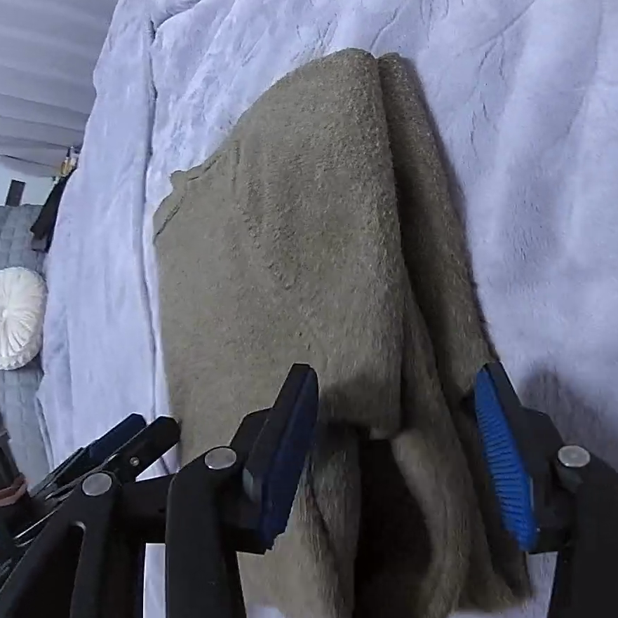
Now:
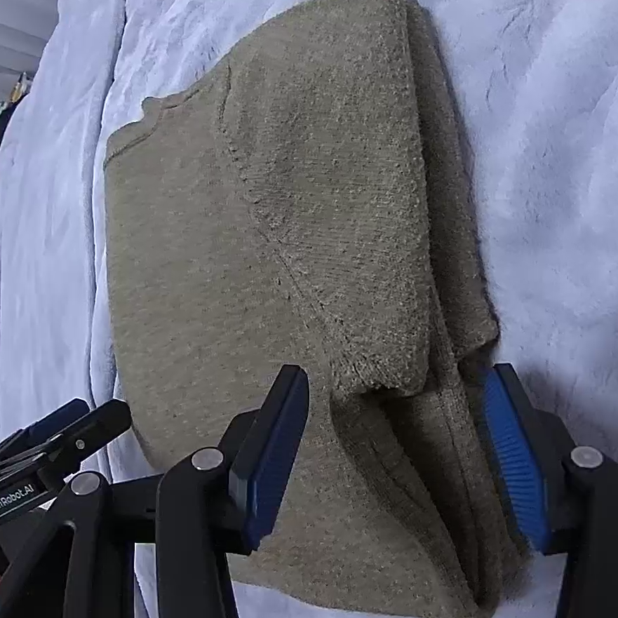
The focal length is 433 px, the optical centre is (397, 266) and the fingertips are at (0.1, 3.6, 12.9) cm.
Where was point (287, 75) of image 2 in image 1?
[277, 148]
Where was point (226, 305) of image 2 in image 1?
[257, 357]
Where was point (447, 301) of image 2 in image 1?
[443, 345]
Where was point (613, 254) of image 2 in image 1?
[598, 283]
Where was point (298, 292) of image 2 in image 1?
[315, 342]
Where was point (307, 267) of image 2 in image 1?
[321, 319]
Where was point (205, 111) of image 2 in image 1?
[222, 182]
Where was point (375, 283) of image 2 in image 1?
[353, 331]
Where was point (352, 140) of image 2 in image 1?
[335, 202]
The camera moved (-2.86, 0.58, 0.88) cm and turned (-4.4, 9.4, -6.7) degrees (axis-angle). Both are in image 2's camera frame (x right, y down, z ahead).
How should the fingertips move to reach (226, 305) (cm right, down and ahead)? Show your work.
Same point in image 1: (257, 357)
Lens distortion: small
With the camera's turn undone = (257, 357) rotated by (4.4, -9.4, 6.7) degrees = (167, 306)
Disparity in x = 167 - 226 = -59 px
Pixels from centre = 167 - 397 = -230 px
Depth = (focal length × move right - pixels from centre × move ahead) / disparity = (433 × (-2.86) - (-230) × 0.88) / (-59) = (-1238.38 - (-202.4)) / (-59) = -1035.98 / (-59) = 17.6 cm
Right of the camera ≈ -7.4 cm
Down from the camera ≈ 1.7 cm
From the fingertips = (right, down, depth) - fingertips = (-7.4, 1.7, 17.6) - (0.1, 3.6, 12.9) = (-7.5, -1.9, 4.7) cm
Between the fingers? no
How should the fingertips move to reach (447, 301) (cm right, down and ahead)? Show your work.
Same point in image 1: (443, 345)
Lens distortion: small
With the camera's turn undone = (443, 345) rotated by (4.4, -9.4, 6.7) degrees = (364, 312)
Disparity in x = 364 - 447 = -83 px
Pixels from centre = 364 - 397 = -33 px
Depth = (focal length × move right - pixels from centre × move ahead) / disparity = (433 × (-2.86) - (-33) × 0.88) / (-83) = (-1238.38 - (-29.04)) / (-83) = -1209.34 / (-83) = 14.6 cm
Right of the camera = (x - centre x) × depth / focal length = (447 - 397) × 14.6 / 433 = 1.7 cm
Down from the camera = (y - centre y) × depth / focal length = (301 - 266) × 14.6 / 433 = 1.2 cm
From the fingertips = (right, down, depth) - fingertips = (1.7, 1.2, 14.6) - (0.1, 3.6, 12.9) = (1.6, -2.4, 1.7) cm
Between the fingers? no
